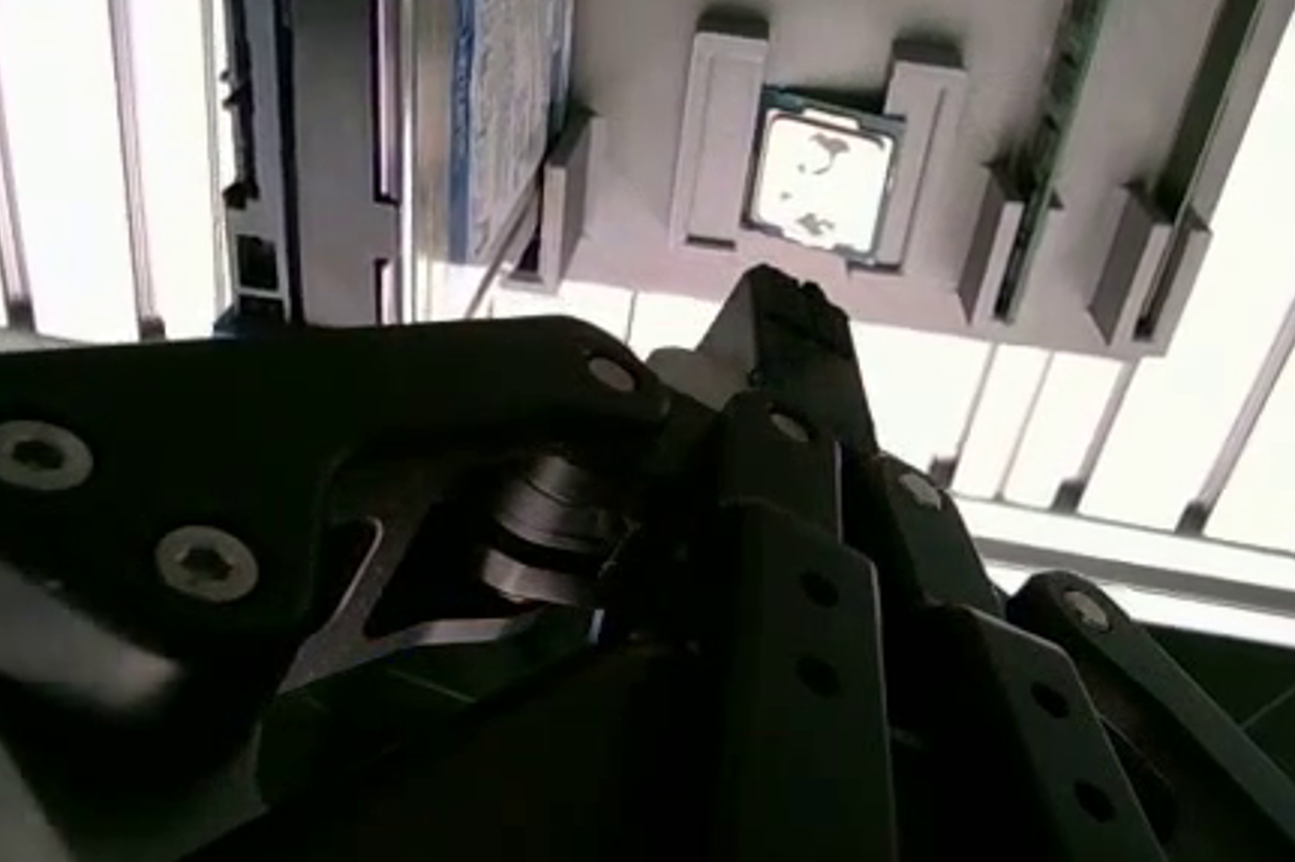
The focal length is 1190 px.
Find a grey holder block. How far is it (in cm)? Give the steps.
Position in the image: (731, 49)
Endpoints: (705, 242), (733, 22)
Apparent size = sqrt((733 - 705)**2 + (242 - 22)**2) = 222 px
True size ~ 5.5 cm
Depth = focal length * true size / apparent size = 1190 * 5.5 / 222 = 29.5 cm
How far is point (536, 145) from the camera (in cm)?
25.7
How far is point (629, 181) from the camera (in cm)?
30.8
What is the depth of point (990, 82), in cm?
28.9
